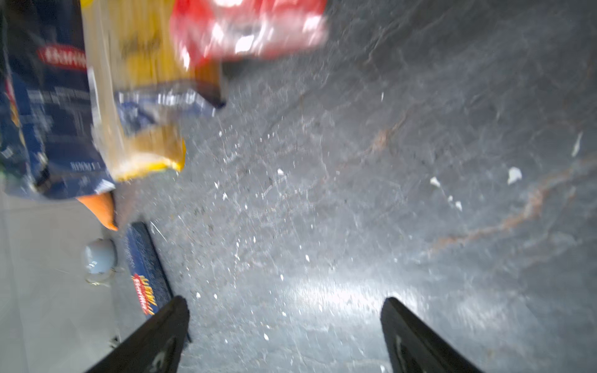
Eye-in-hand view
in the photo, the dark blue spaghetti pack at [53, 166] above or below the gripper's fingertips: above
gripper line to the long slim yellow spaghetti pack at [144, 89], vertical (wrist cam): 80mm up
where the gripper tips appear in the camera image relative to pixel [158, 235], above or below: below
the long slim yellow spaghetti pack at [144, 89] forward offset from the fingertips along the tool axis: 70mm
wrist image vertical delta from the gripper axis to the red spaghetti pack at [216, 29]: 104mm up
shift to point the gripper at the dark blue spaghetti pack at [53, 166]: 183mm to the left, then 26mm up
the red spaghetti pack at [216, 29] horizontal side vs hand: left
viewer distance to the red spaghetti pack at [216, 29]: 89mm
